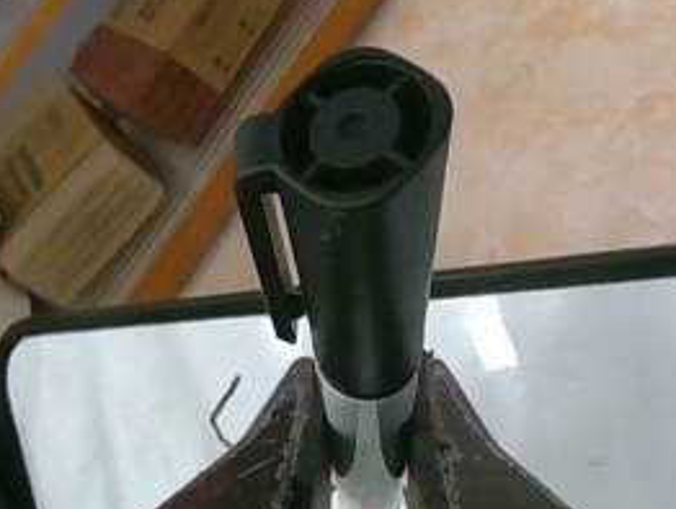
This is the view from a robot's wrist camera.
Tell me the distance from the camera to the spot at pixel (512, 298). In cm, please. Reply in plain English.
Around 21.9 cm.
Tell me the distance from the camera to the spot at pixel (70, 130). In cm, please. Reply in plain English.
Around 65.6 cm.
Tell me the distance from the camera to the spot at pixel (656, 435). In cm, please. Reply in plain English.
Around 20.5 cm.
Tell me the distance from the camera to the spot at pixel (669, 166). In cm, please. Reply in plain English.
Around 45.9 cm.
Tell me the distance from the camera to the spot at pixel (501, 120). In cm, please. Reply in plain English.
Around 53.7 cm.
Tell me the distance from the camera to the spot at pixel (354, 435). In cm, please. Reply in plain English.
Around 11.8 cm.
